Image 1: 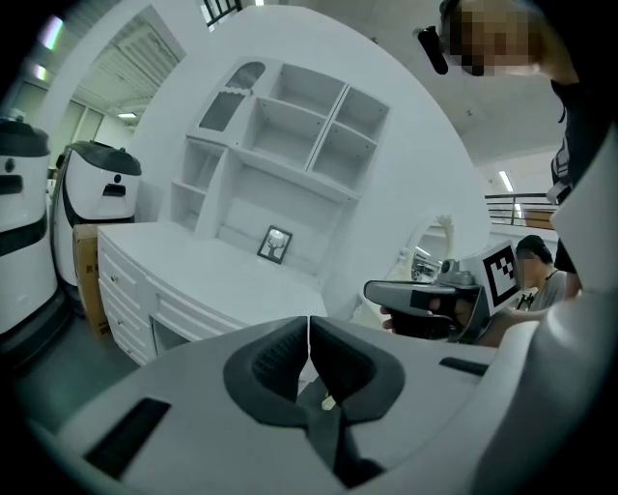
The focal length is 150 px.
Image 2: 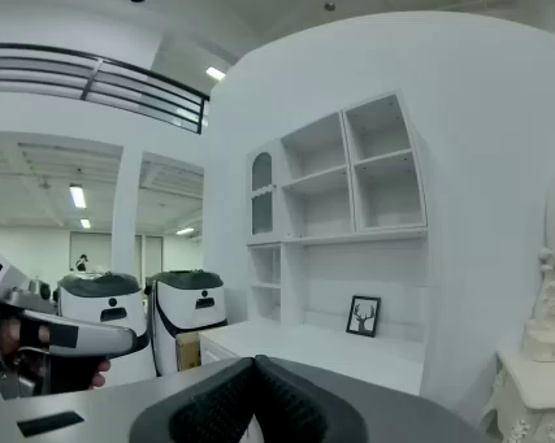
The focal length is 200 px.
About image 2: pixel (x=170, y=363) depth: 1094 mm
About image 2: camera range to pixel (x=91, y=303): 762 mm
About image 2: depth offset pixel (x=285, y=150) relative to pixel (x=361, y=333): 426 mm
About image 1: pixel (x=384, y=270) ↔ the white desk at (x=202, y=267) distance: 1180 mm
